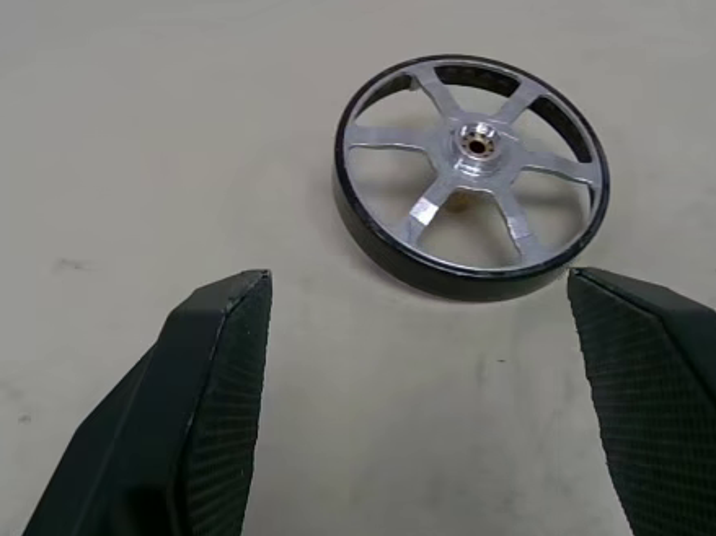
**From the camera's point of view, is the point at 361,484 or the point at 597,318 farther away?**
the point at 361,484

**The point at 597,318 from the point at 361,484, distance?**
~59 millimetres

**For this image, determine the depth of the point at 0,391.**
~145 millimetres

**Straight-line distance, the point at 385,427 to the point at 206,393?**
~75 millimetres

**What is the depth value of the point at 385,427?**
~137 millimetres

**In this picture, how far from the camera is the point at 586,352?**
~106 millimetres

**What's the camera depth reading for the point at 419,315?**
~158 millimetres

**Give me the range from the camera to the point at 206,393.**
~67 millimetres

